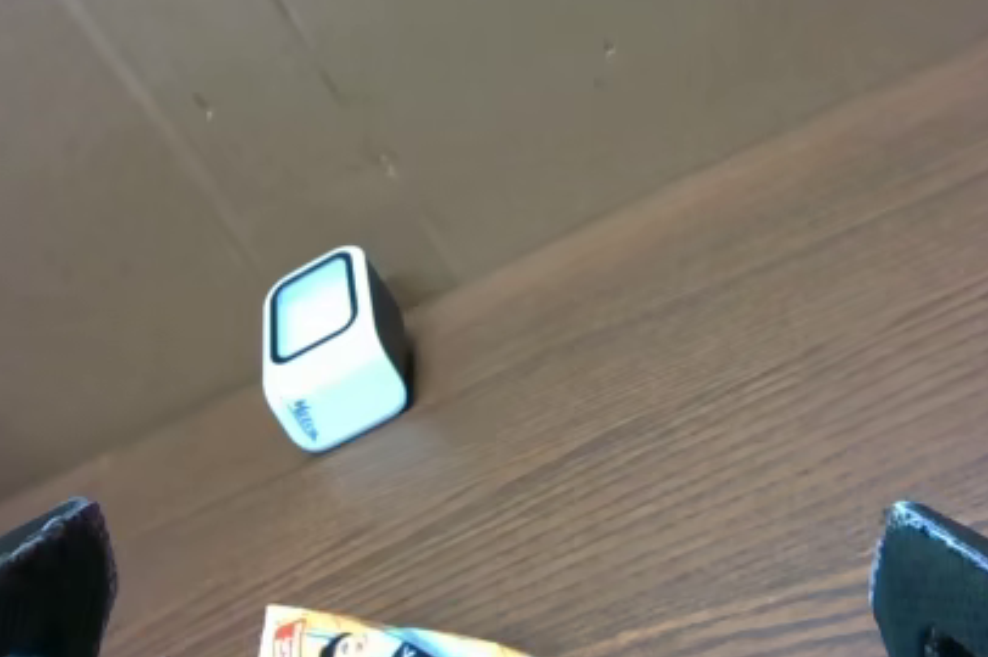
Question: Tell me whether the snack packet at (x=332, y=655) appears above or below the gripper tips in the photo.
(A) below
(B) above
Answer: A

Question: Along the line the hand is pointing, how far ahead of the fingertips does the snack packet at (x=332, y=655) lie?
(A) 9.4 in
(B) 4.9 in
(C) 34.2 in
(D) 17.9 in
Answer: B

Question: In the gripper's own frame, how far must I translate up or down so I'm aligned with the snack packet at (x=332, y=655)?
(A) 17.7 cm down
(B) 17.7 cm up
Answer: A

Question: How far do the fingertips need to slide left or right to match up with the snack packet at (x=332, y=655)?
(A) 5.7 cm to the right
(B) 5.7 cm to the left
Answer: B

